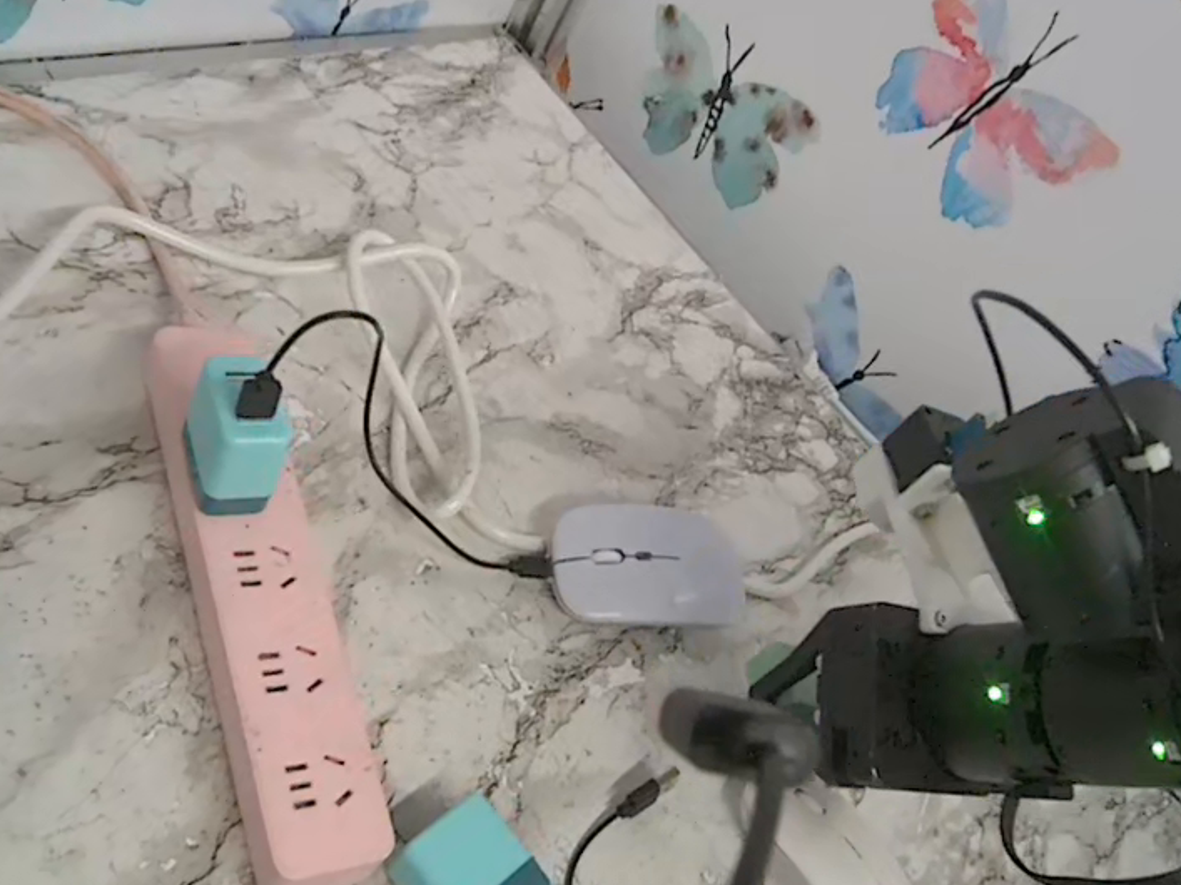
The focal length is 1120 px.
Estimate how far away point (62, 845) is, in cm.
36.8
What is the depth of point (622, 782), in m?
0.496
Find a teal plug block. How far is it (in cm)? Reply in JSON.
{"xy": [239, 450], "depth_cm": 40.8}
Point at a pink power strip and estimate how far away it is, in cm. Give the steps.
Pixel: (284, 685)
Endpoints: (201, 619), (333, 589)
Span in pixels = √((333 - 201)² + (619 - 589)²) = 135 px
Real span ≈ 4.9 cm
Depth = focal length × real span / span in pixels = 1120 × 4.9 / 135 = 40.7 cm
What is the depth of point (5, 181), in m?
0.510
